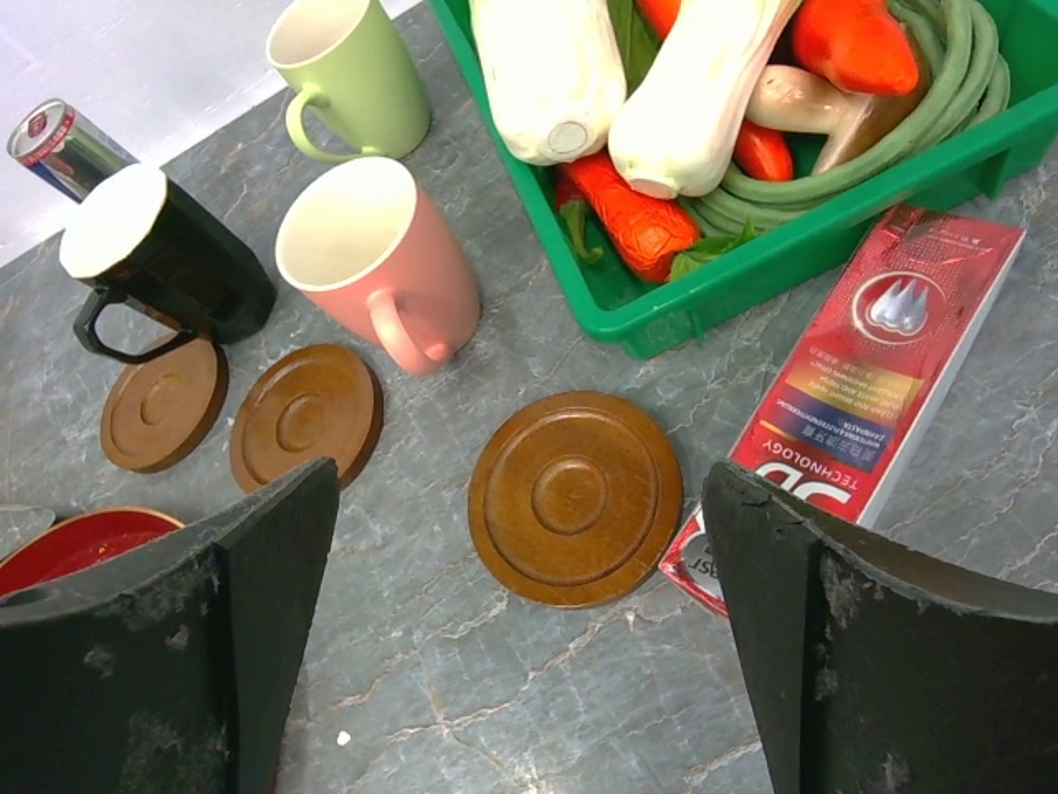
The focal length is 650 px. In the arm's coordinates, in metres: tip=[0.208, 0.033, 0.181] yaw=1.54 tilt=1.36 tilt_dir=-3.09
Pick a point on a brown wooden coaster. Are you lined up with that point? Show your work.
Brown wooden coaster: at (574, 483)
Going straight down, the gripper lands at: (663, 594)
Error right in the image: about -0.038 m
Error up in the image: about 0.056 m
Image right, in the arm's axes = (cos(yaw), sin(yaw)) = (cos(1.54), sin(1.54)) = (0.031, 1.000)
Image up, in the arm's axes = (-sin(yaw), cos(yaw)) = (-1.000, 0.031)
Move = error right * image right + error up * image up = -0.038 * (0.031, 1.000) + 0.056 * (-1.000, 0.031) = (-0.057, -0.036) m
New position = tip + move = (0.208, 0.033) + (-0.057, -0.036) = (0.151, -0.003) m
Distance to move = sqrt((-0.057)^2 + (-0.036)^2) = 0.067 m
Lined up (within 0.02 m)? 0.067 >= 0.02, so no
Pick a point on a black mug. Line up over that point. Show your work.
Black mug: at (149, 248)
Going straight down, the gripper lands at: (663, 594)
Error right in the image: about -0.256 m
Error up in the image: about 0.198 m
Image right, in the arm's axes = (cos(yaw), sin(yaw)) = (cos(1.54), sin(1.54)) = (0.031, 1.000)
Image up, in the arm's axes = (-sin(yaw), cos(yaw)) = (-1.000, 0.031)
Move = error right * image right + error up * image up = -0.256 * (0.031, 1.000) + 0.198 * (-1.000, 0.031) = (-0.206, -0.250) m
New position = tip + move = (0.208, 0.033) + (-0.206, -0.250) = (0.002, -0.217) m
Distance to move = sqrt((-0.206)^2 + (-0.250)^2) = 0.324 m
Lined up before moving (within 0.02 m)? 0.324 >= 0.02, so no
